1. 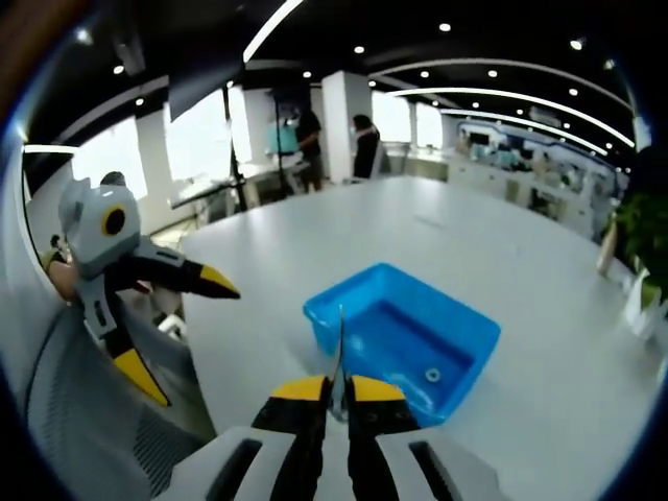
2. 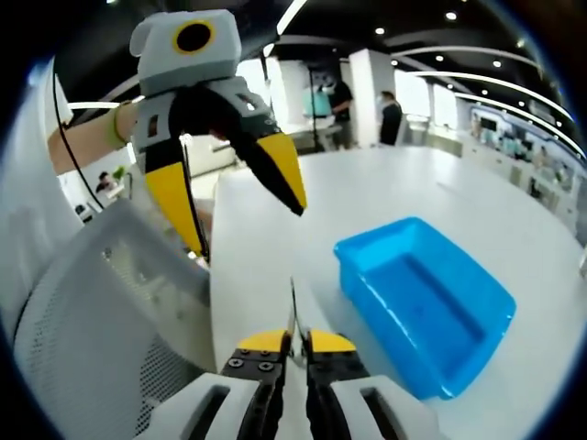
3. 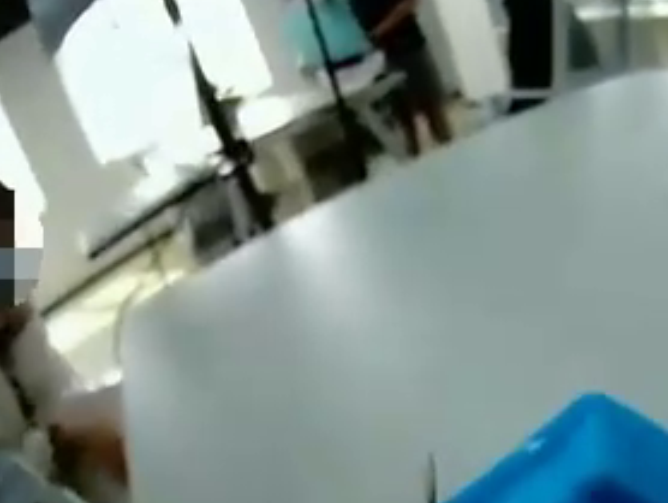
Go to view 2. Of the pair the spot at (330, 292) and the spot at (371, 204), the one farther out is the spot at (371, 204).
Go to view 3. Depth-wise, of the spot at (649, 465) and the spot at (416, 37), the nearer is the spot at (649, 465).
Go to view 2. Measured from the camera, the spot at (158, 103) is 8.0 centimeters away.
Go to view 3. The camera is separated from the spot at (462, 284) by 43.5 centimeters.
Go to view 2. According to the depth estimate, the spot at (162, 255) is 19.7 centimeters from the camera.
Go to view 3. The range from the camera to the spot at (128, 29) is 353.3 centimeters.
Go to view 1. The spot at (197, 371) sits 20.1 centimeters from the camera.
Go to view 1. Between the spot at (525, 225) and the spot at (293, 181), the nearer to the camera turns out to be the spot at (525, 225).
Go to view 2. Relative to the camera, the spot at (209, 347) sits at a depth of 16.9 centimeters.
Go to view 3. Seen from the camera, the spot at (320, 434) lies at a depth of 33.6 centimeters.
